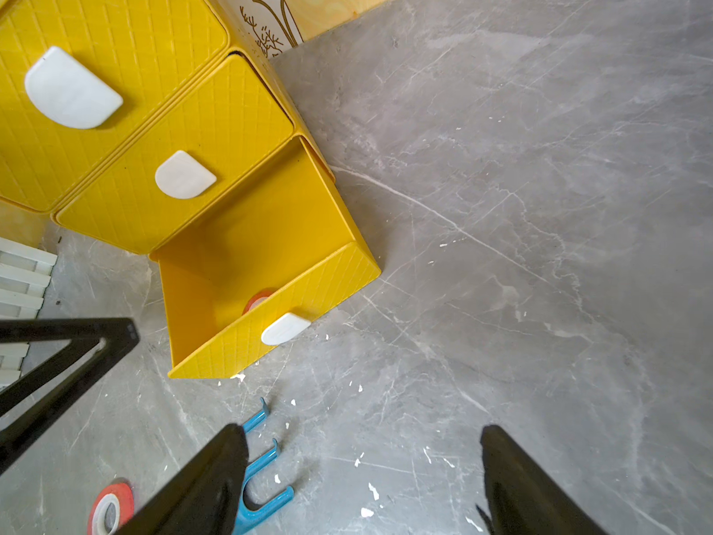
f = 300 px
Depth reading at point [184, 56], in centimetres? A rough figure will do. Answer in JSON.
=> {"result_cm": 19}
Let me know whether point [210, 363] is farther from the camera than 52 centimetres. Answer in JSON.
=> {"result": false}
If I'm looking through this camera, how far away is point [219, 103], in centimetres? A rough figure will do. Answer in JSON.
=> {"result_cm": 22}
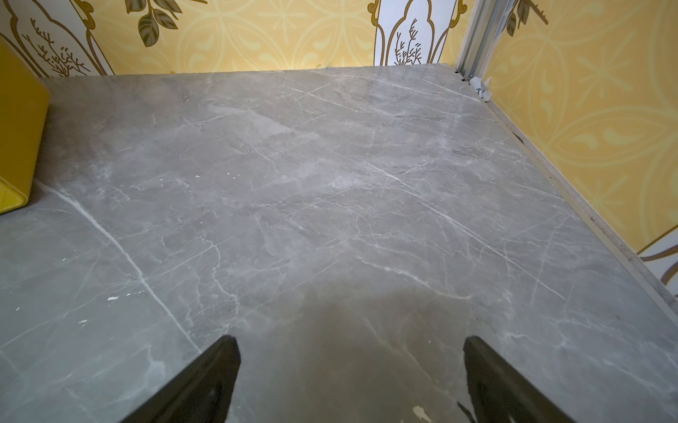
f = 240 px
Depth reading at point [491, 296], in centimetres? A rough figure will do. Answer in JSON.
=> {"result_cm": 17}
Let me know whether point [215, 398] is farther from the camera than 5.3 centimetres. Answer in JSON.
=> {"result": true}
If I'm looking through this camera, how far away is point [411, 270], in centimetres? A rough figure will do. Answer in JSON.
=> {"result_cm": 18}
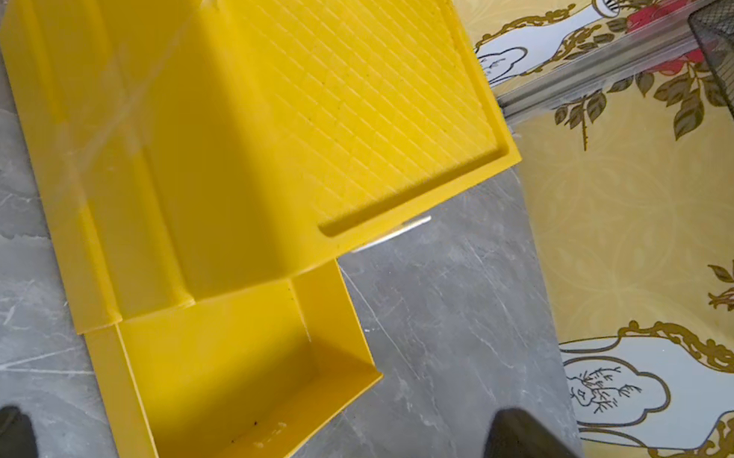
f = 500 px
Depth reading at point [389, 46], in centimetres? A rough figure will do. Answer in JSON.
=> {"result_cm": 24}
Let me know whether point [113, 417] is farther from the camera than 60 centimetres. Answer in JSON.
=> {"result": false}
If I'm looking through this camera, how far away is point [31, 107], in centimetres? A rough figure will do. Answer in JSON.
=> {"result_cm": 28}
